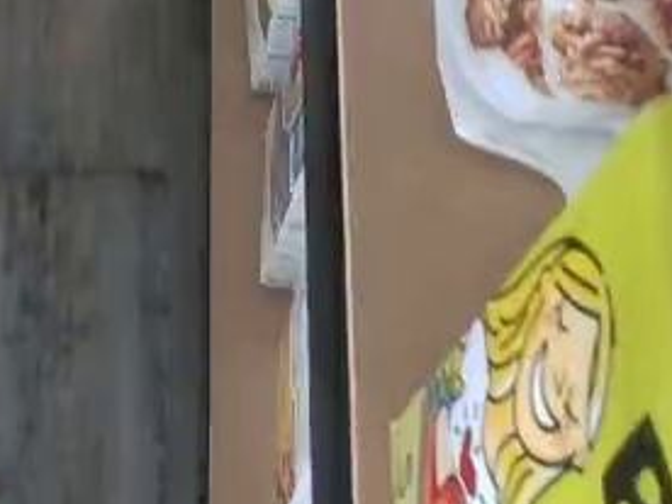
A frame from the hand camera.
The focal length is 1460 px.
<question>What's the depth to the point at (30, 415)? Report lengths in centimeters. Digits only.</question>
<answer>106.4</answer>
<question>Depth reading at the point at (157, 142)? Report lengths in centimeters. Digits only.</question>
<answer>116.8</answer>
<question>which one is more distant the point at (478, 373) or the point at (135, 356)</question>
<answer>point at (135, 356)</answer>
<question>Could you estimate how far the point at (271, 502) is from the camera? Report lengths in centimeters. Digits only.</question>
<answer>98.9</answer>
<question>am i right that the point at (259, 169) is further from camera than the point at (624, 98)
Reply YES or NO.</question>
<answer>YES</answer>
